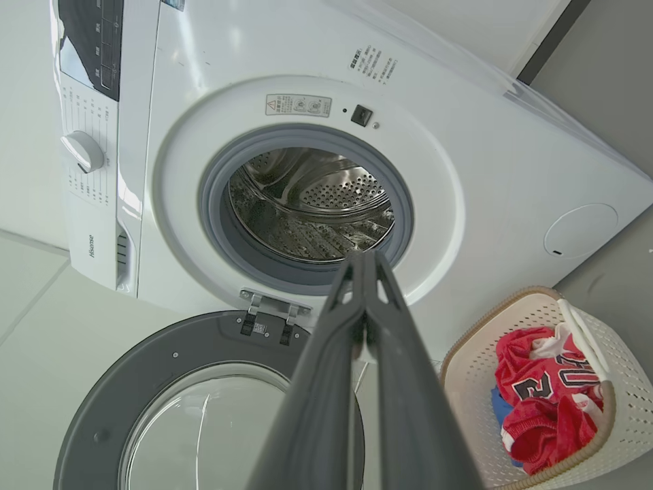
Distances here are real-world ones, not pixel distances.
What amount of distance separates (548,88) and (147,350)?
1.060m

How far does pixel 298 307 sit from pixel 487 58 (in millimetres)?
807

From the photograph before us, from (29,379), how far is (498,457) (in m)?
1.380

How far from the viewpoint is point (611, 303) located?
0.492 meters

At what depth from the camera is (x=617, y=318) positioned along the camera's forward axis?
18.73 inches

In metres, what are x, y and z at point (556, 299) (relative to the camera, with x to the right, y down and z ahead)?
(0.313, 0.074, 0.429)

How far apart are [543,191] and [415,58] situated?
0.864 ft

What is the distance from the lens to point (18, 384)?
3.676ft

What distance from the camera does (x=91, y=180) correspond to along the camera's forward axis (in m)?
0.522

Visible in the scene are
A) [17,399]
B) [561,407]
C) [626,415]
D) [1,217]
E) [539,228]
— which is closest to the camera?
[626,415]

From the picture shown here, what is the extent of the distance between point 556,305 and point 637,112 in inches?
15.81

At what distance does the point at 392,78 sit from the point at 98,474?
0.663m

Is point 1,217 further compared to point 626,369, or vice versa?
point 1,217

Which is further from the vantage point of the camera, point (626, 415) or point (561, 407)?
point (561, 407)

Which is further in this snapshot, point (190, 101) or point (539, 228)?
point (539, 228)

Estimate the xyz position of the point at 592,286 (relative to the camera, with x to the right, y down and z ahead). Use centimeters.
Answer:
(45.5, 7.2, 53.1)

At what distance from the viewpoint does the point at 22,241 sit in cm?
151.0

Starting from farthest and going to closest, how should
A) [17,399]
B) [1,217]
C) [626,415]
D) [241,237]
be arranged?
[1,217], [17,399], [241,237], [626,415]

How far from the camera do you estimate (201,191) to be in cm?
52.2

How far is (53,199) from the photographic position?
1361 millimetres

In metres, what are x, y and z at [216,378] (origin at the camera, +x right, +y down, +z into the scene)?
(-0.184, 0.222, 0.585)

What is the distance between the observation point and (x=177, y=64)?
390 mm

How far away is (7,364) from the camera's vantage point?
1153mm
